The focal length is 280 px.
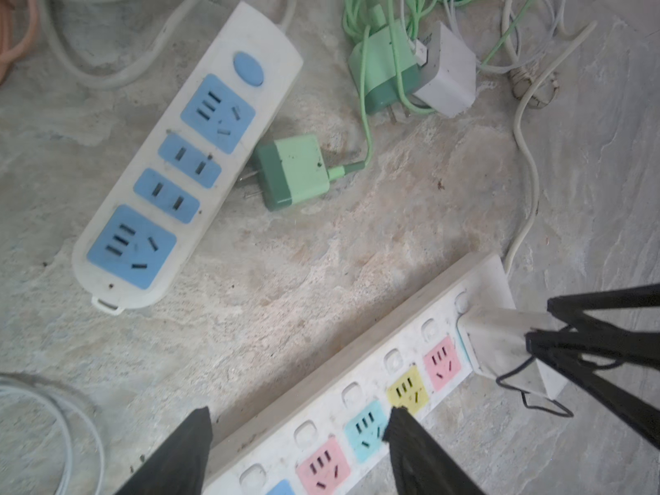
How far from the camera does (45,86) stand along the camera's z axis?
0.482ft

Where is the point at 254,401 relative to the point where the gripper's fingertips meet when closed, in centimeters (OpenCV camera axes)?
(-4.7, 5.3, 10.5)

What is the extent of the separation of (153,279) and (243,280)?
0.200ft

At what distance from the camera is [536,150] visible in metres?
0.35

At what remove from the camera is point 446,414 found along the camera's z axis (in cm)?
28.1

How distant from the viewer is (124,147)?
0.16 m

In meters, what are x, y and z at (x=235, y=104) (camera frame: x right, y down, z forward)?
(-0.058, -0.081, 0.167)

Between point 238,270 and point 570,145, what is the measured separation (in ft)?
1.39

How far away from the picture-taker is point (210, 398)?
18.3 centimetres

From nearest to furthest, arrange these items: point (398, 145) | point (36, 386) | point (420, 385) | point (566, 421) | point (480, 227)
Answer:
1. point (36, 386)
2. point (420, 385)
3. point (398, 145)
4. point (480, 227)
5. point (566, 421)

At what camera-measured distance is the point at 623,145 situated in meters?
0.43

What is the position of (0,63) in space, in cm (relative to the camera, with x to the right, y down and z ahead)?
(-17.4, -9.2, 13.3)

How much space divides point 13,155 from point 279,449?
0.747 feet

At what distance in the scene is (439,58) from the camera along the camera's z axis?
0.23 metres

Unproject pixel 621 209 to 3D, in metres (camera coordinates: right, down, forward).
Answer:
(0.397, -0.048, 0.428)

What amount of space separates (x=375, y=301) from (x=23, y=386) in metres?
0.24

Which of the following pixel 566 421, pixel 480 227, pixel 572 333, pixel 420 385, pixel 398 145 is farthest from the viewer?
pixel 566 421

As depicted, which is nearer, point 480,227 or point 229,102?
point 229,102

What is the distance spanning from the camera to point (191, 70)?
0.18m

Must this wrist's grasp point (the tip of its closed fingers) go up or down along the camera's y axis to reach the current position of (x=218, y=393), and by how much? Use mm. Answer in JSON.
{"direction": "down", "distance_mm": 43}

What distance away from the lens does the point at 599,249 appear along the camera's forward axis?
0.40 meters

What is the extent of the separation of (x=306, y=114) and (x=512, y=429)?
1.235 feet

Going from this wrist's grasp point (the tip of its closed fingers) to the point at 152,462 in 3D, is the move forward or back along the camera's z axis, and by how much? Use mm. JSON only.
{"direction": "back", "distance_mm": 31}

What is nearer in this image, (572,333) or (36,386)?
(36,386)

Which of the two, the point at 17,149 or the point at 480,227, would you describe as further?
the point at 480,227

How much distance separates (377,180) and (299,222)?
8.1 centimetres

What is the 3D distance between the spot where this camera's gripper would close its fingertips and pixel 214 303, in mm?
119
